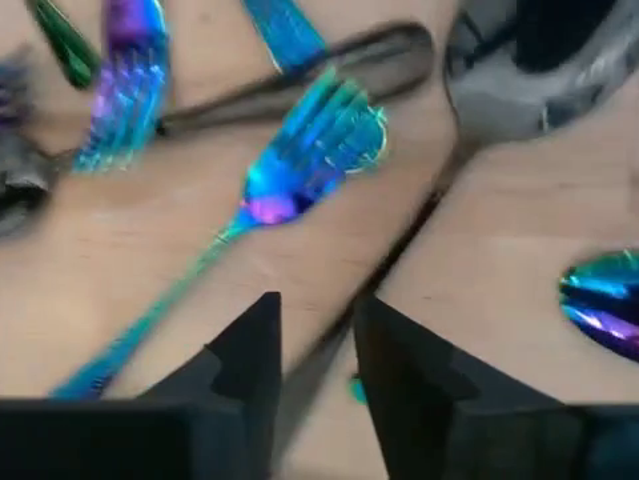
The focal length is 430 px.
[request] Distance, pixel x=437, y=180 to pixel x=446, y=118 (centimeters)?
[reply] ~2 centimeters.
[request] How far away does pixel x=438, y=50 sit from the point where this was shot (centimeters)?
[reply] ~13 centimeters.
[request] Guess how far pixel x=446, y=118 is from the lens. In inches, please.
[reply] ~5 inches.
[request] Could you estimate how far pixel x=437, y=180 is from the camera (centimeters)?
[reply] ~13 centimeters.
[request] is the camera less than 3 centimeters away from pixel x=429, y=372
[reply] No.
